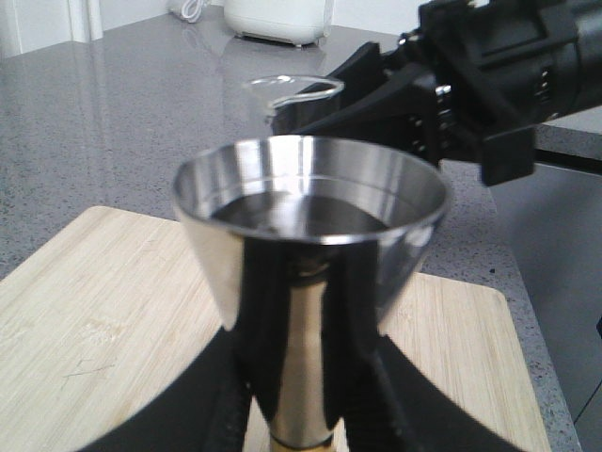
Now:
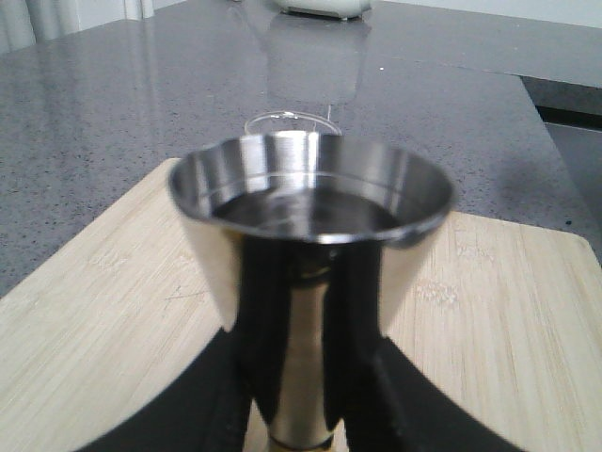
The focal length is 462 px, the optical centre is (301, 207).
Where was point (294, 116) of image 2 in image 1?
hidden
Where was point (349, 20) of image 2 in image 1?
[303, 47]
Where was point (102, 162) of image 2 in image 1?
[24, 207]
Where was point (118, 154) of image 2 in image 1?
[42, 198]
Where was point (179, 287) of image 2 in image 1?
[79, 362]
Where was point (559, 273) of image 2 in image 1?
[472, 333]
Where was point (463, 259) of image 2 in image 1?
hidden
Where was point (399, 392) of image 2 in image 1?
on the gripper
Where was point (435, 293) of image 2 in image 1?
hidden
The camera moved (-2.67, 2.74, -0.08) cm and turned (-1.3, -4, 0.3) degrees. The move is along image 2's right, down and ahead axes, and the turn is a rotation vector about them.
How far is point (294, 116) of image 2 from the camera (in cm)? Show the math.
Same point in image 1: hidden, so can't triangulate
Depth ≈ 44.5 cm
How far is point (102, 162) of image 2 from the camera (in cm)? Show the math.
Same point in image 1: (24, 207)
Lens distortion: small
Without the rotation = (24, 207) rotated by (1.3, 4, -0.3) degrees = (66, 198)
Disparity in x = 66 - 102 = -36 px
Pixels from centre = 66 - 301 = -235 px
Depth = (focal length · move right - pixels from centre · move ahead) / disparity = (462 · (-2.67) - (-235) · (-0.08)) / (-36) = (-1233.54 - 18.8) / (-36) = -1252.34 / (-36) = 34.8 cm
